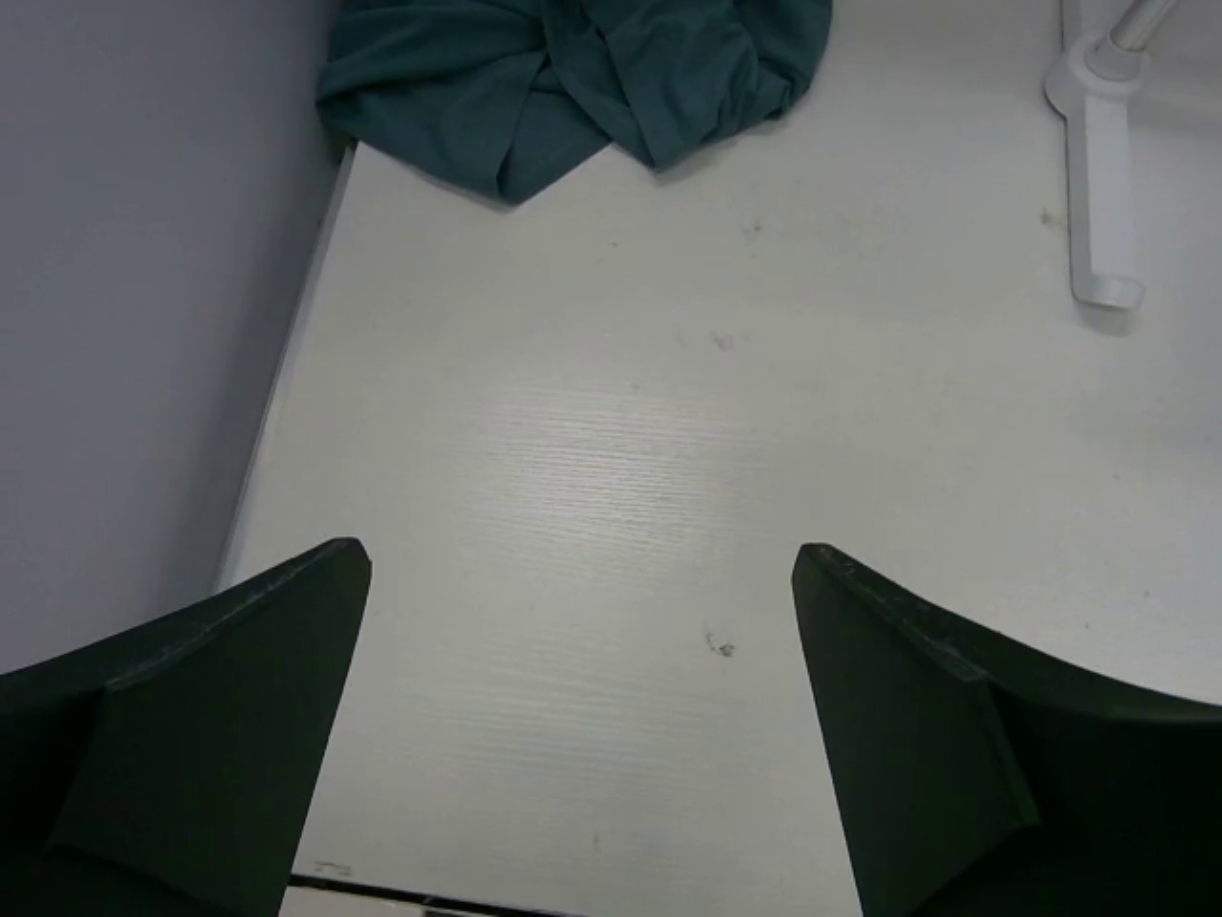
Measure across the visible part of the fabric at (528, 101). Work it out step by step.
True size ≈ 34.1 cm
Opposite edges: (319, 101), (795, 101)
Size in the image = 795 - 319 = 476 px
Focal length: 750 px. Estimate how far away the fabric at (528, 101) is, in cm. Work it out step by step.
Distance = focal length * true size / size in the image = 750 * 34.1 / 476 = 53.7 cm
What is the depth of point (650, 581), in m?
0.422
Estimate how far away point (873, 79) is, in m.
0.530
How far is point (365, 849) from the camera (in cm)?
38.4
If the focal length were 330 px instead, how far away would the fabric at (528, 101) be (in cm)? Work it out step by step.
Distance = focal length * true size / size in the image = 330 * 34.1 / 476 = 23.6 cm
